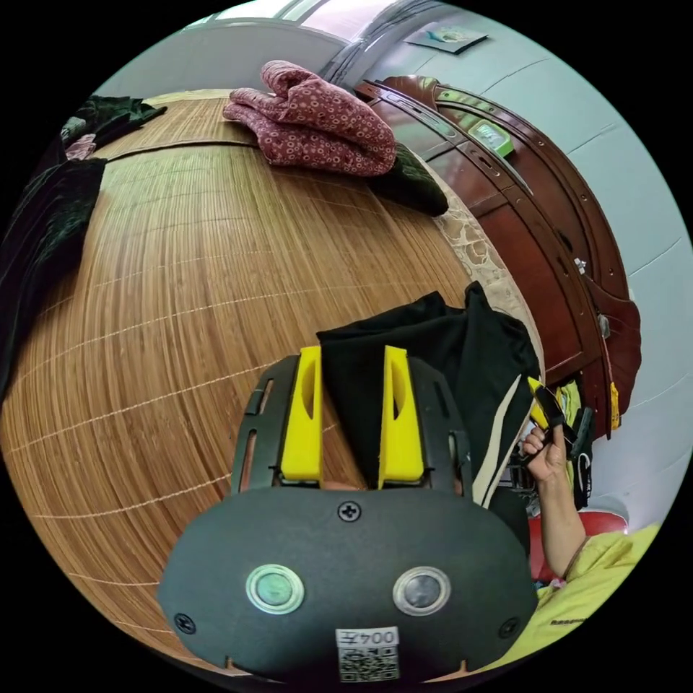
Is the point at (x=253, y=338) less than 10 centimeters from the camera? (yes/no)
no
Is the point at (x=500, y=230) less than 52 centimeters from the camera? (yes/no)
no
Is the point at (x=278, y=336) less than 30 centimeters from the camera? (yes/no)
yes
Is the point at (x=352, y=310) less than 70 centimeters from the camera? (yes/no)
yes
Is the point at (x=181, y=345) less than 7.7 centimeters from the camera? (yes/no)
no
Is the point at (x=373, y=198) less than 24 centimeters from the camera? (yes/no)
no
